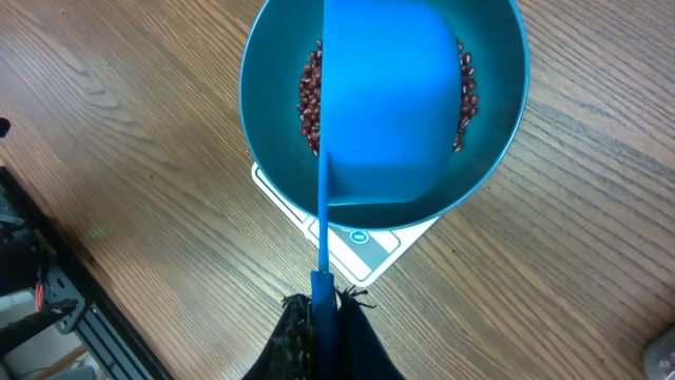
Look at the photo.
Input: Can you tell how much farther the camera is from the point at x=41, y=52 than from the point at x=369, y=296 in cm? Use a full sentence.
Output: Along the optical axis, the point at x=41, y=52 is offset behind the point at x=369, y=296 by 12.8cm.
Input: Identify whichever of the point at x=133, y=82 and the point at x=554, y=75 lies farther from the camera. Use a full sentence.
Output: Of the point at x=133, y=82 and the point at x=554, y=75, the one farther from the camera is the point at x=133, y=82.
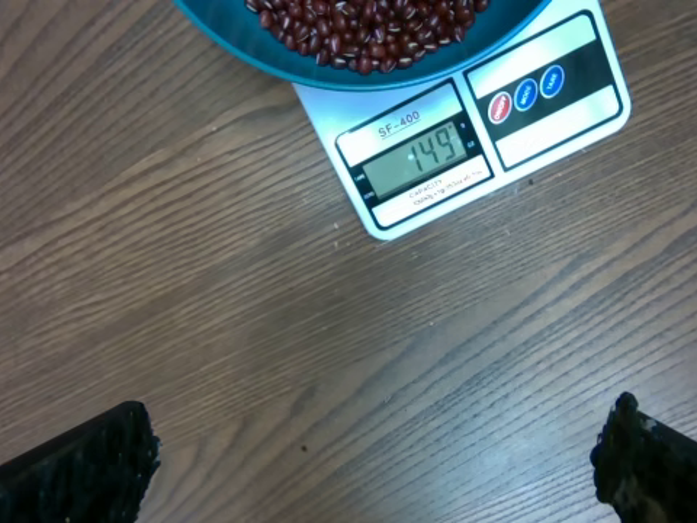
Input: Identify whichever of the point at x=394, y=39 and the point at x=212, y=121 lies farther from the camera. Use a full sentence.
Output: Of the point at x=394, y=39 and the point at x=212, y=121, the one farther from the camera is the point at x=212, y=121.
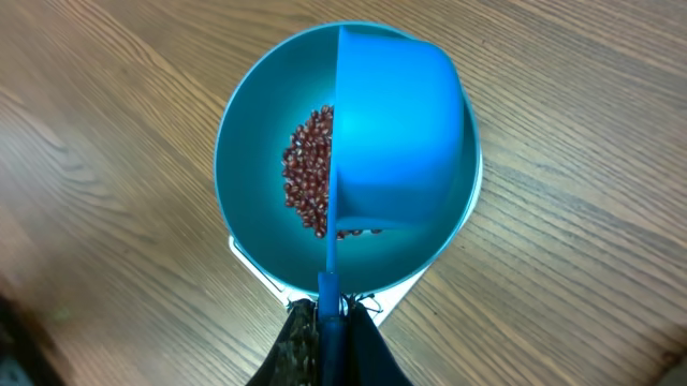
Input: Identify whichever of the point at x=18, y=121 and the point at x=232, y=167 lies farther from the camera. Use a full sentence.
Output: Of the point at x=18, y=121 and the point at x=232, y=167, the one farther from the camera is the point at x=18, y=121.
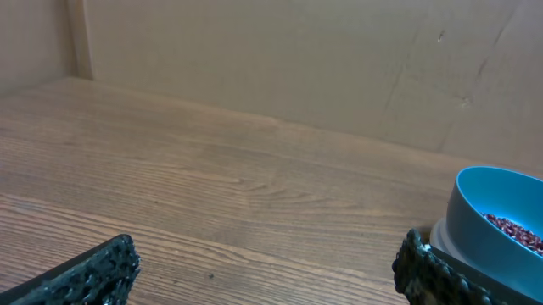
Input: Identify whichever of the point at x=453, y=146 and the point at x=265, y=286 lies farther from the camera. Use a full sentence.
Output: Of the point at x=453, y=146 and the point at x=265, y=286, the one farther from the camera is the point at x=453, y=146.
